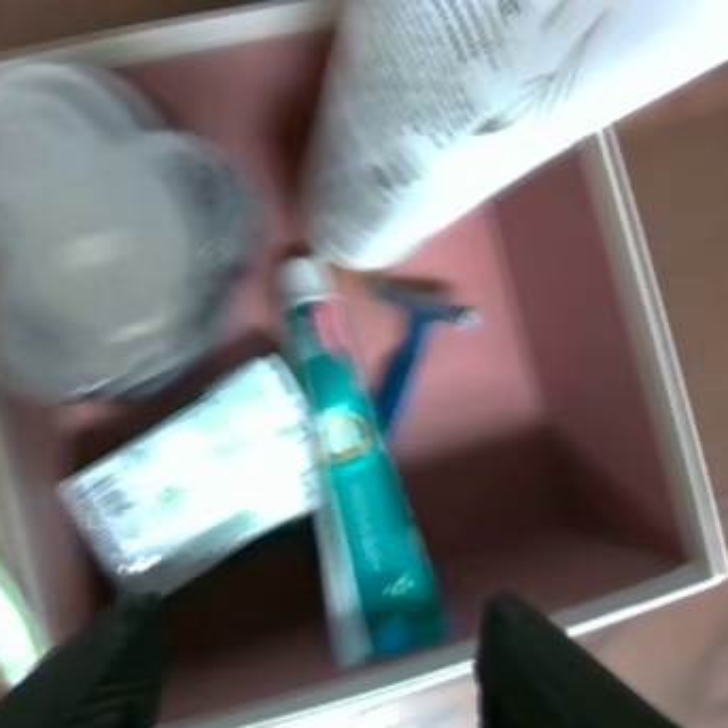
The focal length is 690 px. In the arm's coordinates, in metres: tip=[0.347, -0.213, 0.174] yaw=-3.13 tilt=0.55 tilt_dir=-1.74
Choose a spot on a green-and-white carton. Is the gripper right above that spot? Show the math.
Green-and-white carton: at (196, 493)
Going straight down, the gripper lands at: (252, 513)
Gap right in the picture ≈ -0.020 m
Gap up in the picture ≈ 0.007 m
Picture right, in the arm's axes = (cos(yaw), sin(yaw)) = (cos(-3.13), sin(-3.13)) = (-1.000, -0.012)
Picture up, in the arm's axes = (-sin(yaw), cos(yaw)) = (0.012, -1.000)
Move = gap right × picture right + gap up × picture up = -0.020 × (-1.000, -0.012) + 0.007 × (0.012, -1.000) = (0.020, -0.007) m
Goal = tip + move = (0.347, -0.213) + (0.020, -0.007) = (0.367, -0.220) m
Length of the move = √(0.020² + (-0.007)²) = 0.021 m
Lined up (within 0.02 m)? 0.021 ≥ 0.02, so no
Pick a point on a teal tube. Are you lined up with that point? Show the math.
Teal tube: at (359, 489)
Going straight down, the gripper lands at: (252, 513)
Gap right in the picture ≈ 0.033 m
Gap up in the picture ≈ 0.011 m
Picture right, in the arm's axes = (cos(yaw), sin(yaw)) = (cos(-3.13), sin(-3.13)) = (-1.000, -0.012)
Picture up, in the arm's axes = (-sin(yaw), cos(yaw)) = (0.012, -1.000)
Move = gap right × picture right + gap up × picture up = 0.033 × (-1.000, -0.012) + 0.011 × (0.012, -1.000) = (-0.033, -0.011) m
Goal = tip + move = (0.347, -0.213) + (-0.033, -0.011) = (0.314, -0.224) m
Length of the move = √((-0.033)² + (-0.011)²) = 0.035 m
Lined up (within 0.02 m)? 0.035 ≥ 0.02, so no
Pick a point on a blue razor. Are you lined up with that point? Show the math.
Blue razor: at (408, 349)
Going straight down, the gripper lands at: (252, 513)
Gap right in the picture ≈ 0.063 m
Gap up in the picture ≈ 0.064 m
Picture right, in the arm's axes = (cos(yaw), sin(yaw)) = (cos(-3.13), sin(-3.13)) = (-1.000, -0.012)
Picture up, in the arm's axes = (-sin(yaw), cos(yaw)) = (0.012, -1.000)
Move = gap right × picture right + gap up × picture up = 0.063 × (-1.000, -0.012) + 0.064 × (0.012, -1.000) = (-0.062, -0.065) m
Goal = tip + move = (0.347, -0.213) + (-0.062, -0.065) = (0.285, -0.278) m
Length of the move = √((-0.062)² + (-0.065)²) = 0.090 m
Lined up (within 0.02 m)? 0.090 ≥ 0.02, so no
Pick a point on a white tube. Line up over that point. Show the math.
White tube: at (510, 107)
Going straight down, the gripper lands at: (252, 513)
Gap right in the picture ≈ 0.038 m
Gap up in the picture ≈ 0.085 m
Picture right, in the arm's axes = (cos(yaw), sin(yaw)) = (cos(-3.13), sin(-3.13)) = (-1.000, -0.012)
Picture up, in the arm's axes = (-sin(yaw), cos(yaw)) = (0.012, -1.000)
Move = gap right × picture right + gap up × picture up = 0.038 × (-1.000, -0.012) + 0.085 × (0.012, -1.000) = (-0.037, -0.085) m
Goal = tip + move = (0.347, -0.213) + (-0.037, -0.085) = (0.310, -0.298) m
Length of the move = √((-0.037)² + (-0.085)²) = 0.093 m
Lined up to begin with (within 0.02 m)? 0.093 ≥ 0.02, so no
